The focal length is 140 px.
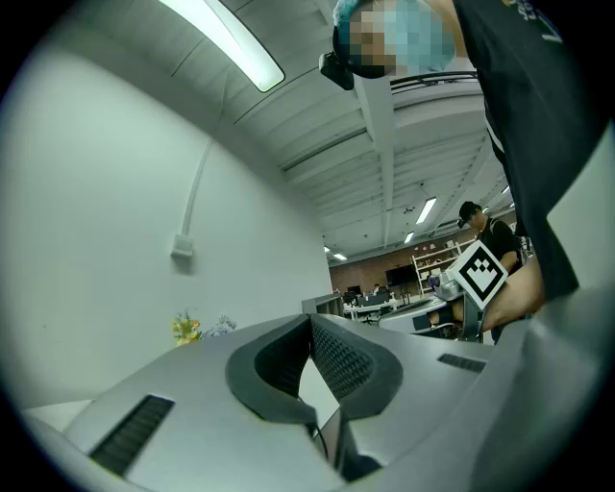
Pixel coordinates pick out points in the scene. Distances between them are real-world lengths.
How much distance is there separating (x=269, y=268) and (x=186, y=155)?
3.290 feet

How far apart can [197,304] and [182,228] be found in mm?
387

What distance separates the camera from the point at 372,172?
236.3cm

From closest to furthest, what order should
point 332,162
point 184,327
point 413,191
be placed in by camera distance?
point 184,327, point 332,162, point 413,191

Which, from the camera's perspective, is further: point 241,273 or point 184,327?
point 241,273

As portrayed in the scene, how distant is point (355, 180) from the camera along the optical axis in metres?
2.530

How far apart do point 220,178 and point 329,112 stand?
4.644 ft

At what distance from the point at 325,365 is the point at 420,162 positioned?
3.373 metres

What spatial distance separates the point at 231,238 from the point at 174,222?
0.364m

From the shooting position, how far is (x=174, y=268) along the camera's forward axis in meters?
0.523

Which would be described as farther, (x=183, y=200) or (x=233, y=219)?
(x=233, y=219)

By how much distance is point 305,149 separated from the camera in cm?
178.0

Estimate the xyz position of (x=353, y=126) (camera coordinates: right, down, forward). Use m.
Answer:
(0.569, -1.514, 1.493)

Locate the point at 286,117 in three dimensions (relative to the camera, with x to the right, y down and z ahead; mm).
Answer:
(-243, -1440, 1311)

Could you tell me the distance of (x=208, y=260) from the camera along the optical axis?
0.695 meters

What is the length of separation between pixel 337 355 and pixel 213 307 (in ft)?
2.661

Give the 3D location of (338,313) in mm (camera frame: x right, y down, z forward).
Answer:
(460, 1044, 2052)

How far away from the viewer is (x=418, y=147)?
5.876ft

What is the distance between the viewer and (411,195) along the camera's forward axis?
3034mm

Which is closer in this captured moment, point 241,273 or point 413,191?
point 241,273

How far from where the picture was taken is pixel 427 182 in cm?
261.5

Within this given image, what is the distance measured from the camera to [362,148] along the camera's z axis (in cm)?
166.9

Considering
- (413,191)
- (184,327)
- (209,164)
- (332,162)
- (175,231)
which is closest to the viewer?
(184,327)
